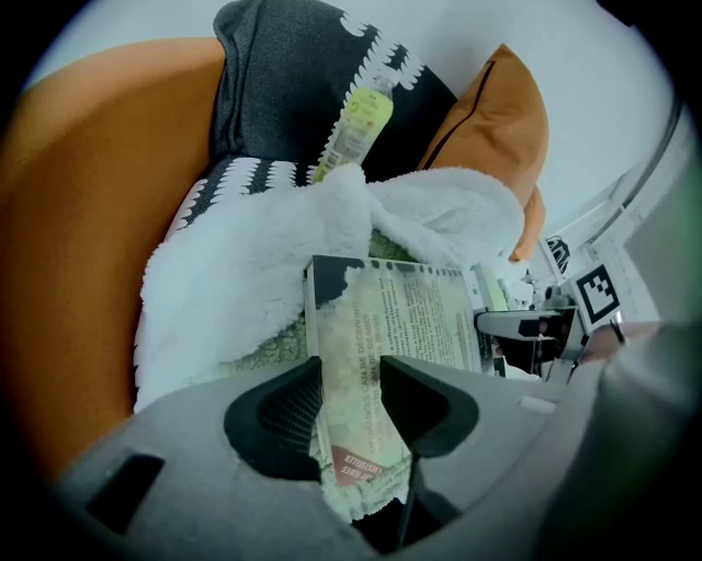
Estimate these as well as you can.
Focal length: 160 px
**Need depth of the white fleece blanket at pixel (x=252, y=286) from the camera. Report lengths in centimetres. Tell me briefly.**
Looks like 9.9 centimetres.

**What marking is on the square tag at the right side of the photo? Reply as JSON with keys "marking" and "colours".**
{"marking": "blocky fiducial-style square marker", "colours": ["black", "white"]}

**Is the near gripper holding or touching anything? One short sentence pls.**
Its open jaws are over the book, but it doesn't look like they've gripped it.

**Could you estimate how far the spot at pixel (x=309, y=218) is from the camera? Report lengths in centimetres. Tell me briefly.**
Around 13.3 centimetres.

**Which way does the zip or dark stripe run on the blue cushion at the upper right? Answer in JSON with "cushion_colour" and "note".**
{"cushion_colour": "orange-brown", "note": "The cushion at the upper right isn't blue; its dark stripe runs diagonally, from upper right to lower left."}

